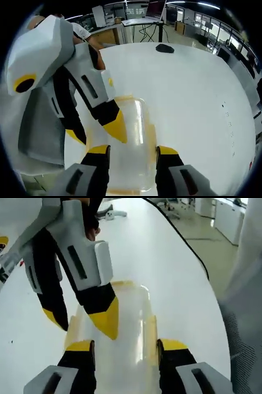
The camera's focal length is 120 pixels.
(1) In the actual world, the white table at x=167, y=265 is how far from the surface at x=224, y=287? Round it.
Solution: 1.35 meters
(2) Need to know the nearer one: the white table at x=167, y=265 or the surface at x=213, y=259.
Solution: the white table at x=167, y=265
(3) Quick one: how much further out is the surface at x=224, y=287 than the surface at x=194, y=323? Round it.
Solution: 0.90 meters
